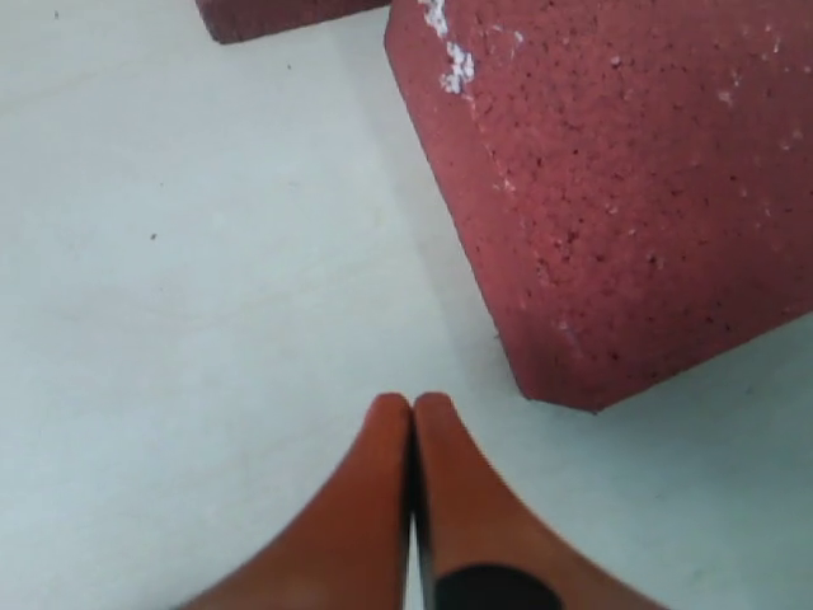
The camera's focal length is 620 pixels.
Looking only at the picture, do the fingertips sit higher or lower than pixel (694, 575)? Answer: higher
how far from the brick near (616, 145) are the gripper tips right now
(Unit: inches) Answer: 3.7 in
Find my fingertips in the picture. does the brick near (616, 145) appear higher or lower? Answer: higher
